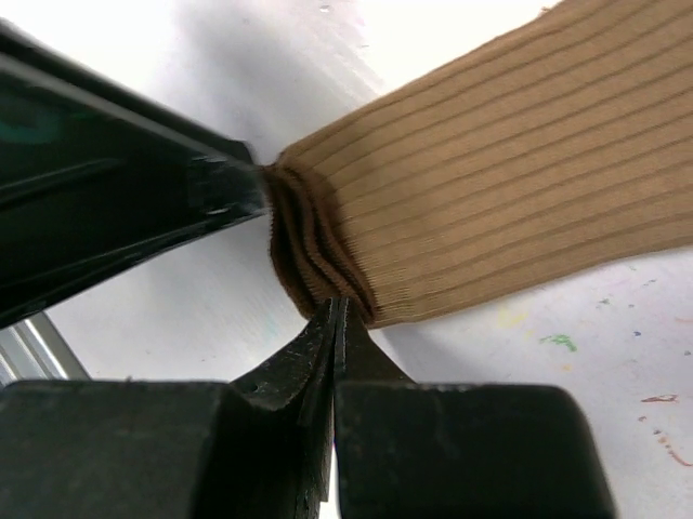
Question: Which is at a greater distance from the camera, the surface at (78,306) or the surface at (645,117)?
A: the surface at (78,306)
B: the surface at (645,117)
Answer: A

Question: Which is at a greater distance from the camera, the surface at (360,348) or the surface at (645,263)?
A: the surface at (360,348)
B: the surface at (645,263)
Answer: B

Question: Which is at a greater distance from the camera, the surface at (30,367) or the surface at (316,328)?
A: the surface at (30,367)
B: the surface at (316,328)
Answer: A

